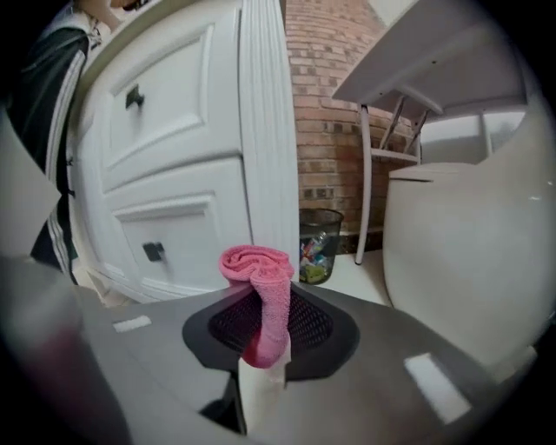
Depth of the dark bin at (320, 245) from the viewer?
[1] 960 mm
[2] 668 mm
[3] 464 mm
[3] 464 mm
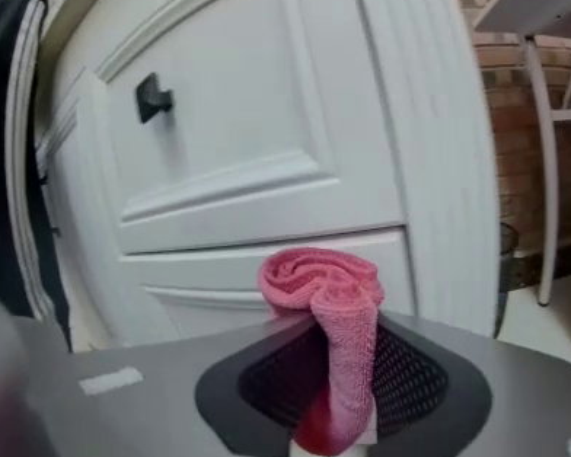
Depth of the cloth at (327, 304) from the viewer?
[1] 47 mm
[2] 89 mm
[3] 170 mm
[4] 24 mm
[2] 89 mm
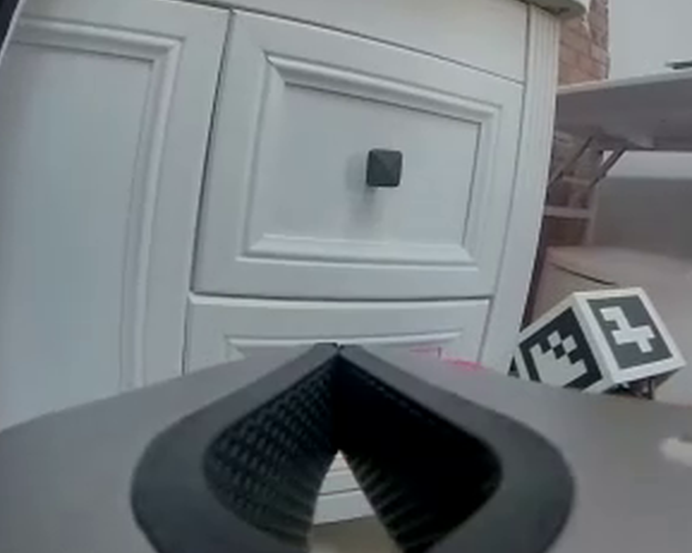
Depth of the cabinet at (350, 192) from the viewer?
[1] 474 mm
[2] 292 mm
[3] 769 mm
[2] 292 mm
